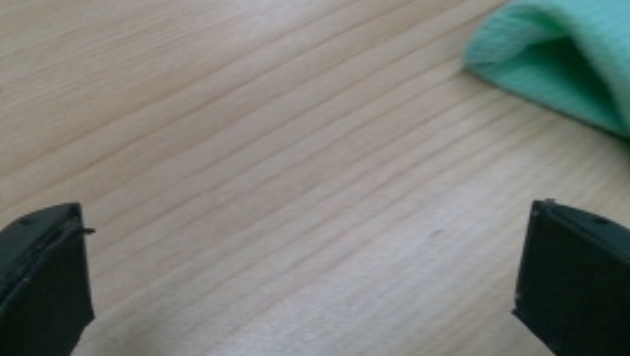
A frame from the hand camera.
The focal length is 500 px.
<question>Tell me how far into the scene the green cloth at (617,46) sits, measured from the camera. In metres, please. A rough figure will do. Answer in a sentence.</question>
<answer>The green cloth at (617,46) has a depth from the camera of 0.14 m.</answer>
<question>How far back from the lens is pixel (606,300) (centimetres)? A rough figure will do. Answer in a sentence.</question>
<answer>The camera sees pixel (606,300) at a depth of 8 cm.</answer>
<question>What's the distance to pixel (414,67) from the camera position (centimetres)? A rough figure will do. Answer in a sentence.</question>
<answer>The estimated depth of pixel (414,67) from the camera is 17 cm.</answer>
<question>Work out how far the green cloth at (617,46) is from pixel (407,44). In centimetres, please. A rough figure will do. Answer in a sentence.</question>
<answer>The actual distance between the green cloth at (617,46) and pixel (407,44) is close to 6 cm.</answer>
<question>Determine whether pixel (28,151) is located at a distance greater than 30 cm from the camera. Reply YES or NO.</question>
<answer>NO</answer>
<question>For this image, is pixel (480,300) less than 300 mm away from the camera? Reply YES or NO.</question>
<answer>YES</answer>
